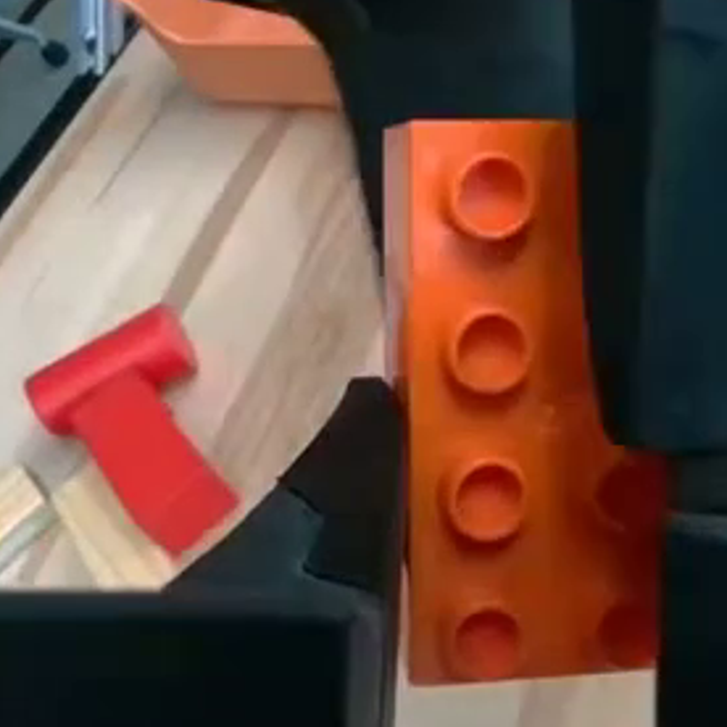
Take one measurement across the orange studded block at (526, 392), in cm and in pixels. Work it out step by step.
Physical size ≈ 6.0 cm
Edges: (513, 120), (540, 675)
Apparent size = √((540 − 513)² + (675 − 120)²) = 556 px
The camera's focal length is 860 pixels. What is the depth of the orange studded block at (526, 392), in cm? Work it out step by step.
Distance from the camera = focal length × physical size / apparent size = 860 × 6.0 / 556 = 9.3 cm
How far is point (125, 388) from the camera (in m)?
0.313
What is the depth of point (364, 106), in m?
0.120
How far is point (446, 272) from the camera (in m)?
0.090
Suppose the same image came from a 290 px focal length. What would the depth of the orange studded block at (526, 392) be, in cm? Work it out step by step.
Distance from the camera = focal length × physical size / apparent size = 290 × 6.0 / 556 = 3.1 cm
